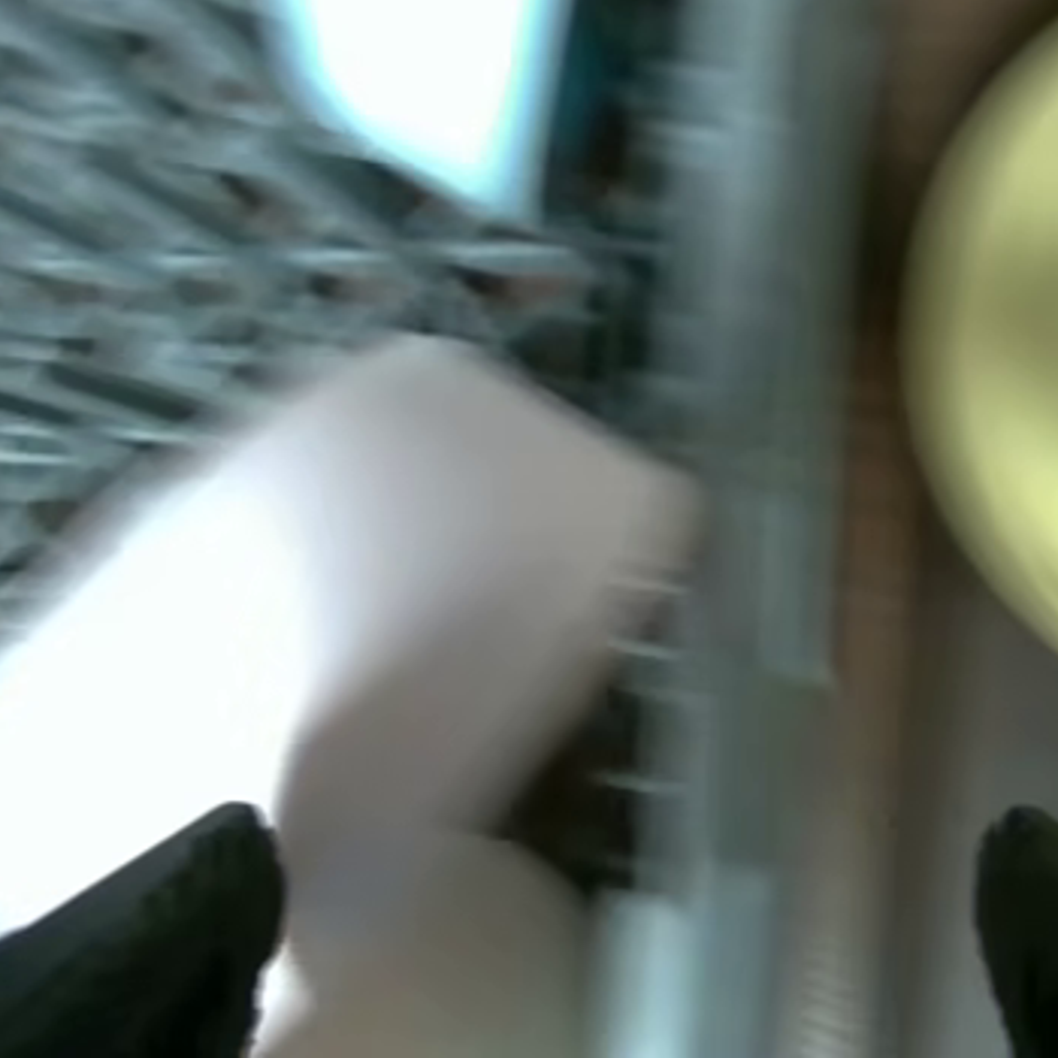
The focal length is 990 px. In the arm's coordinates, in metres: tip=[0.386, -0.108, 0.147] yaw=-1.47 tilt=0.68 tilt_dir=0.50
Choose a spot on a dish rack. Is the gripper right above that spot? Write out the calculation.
Dish rack: at (13, 237)
Spot straight below the gripper: (714, 799)
Gap right in the image ≈ -0.252 m
Gap up in the image ≈ 0.158 m
Image right, in the arm's axes = (cos(yaw), sin(yaw)) = (cos(-1.47), sin(-1.47)) = (0.101, -0.995)
Image up, in the arm's axes = (-sin(yaw), cos(yaw)) = (0.995, 0.101)
Move = gap right · image right + gap up · image up = -0.252 · (0.101, -0.995) + 0.158 · (0.995, 0.101) = (0.132, 0.267) m
Goal = tip + move = (0.386, -0.108) + (0.132, 0.267) = (0.518, 0.159) m
Distance to move = √(0.132² + 0.267²) = 0.298 m
Lined up (within 0.02 m)? 0.298 ≥ 0.02, so no
